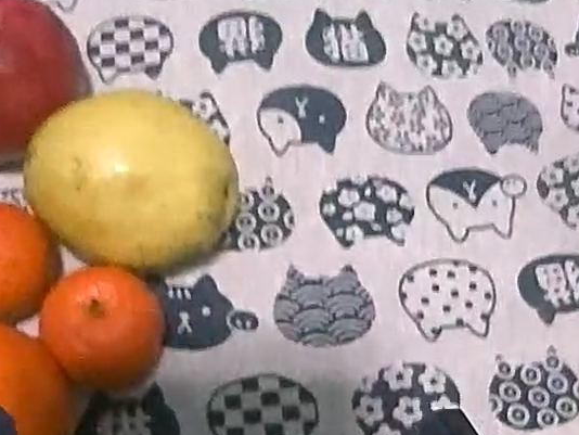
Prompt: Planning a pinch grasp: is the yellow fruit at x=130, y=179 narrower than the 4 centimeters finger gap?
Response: No.

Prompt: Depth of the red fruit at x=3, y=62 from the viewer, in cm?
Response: 24.6 centimeters.

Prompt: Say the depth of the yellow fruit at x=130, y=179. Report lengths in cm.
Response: 22.7 centimeters.

